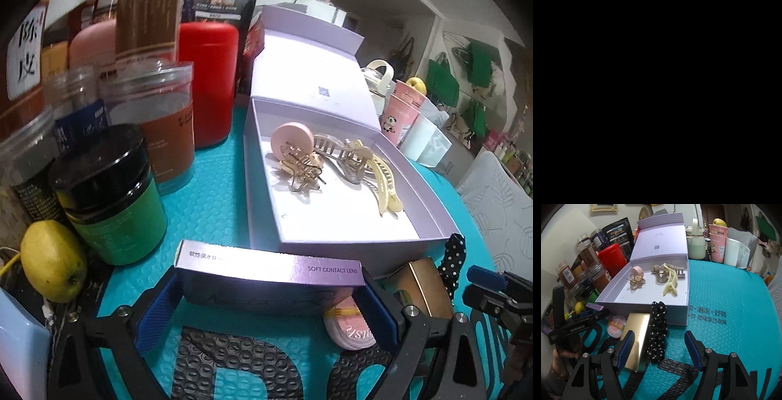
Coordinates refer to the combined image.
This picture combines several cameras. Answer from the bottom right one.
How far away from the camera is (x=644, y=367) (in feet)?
0.43

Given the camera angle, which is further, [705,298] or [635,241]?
[635,241]

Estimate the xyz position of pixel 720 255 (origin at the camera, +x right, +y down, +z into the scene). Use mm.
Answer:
(260, -223, 290)

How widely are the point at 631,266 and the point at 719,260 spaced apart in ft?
1.26

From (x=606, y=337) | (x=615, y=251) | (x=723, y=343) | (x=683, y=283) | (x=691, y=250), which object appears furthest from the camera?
(x=691, y=250)

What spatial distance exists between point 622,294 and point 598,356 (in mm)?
243

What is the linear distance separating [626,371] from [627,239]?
49.3 centimetres

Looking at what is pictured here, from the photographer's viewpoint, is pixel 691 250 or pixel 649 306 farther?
pixel 691 250

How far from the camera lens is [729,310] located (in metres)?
0.17

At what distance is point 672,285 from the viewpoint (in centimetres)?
22.6

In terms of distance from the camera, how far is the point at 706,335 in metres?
0.15

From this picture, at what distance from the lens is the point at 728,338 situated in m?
0.14

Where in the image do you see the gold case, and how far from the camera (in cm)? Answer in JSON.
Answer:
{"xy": [637, 340], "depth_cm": 13.7}

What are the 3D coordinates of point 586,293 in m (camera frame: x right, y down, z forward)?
(-0.244, -0.045, 0.236)

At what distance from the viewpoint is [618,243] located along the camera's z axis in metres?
0.33

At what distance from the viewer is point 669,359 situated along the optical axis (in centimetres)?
14.1

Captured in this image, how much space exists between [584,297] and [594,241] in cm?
25.9

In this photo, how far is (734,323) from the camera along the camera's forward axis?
14.9 cm
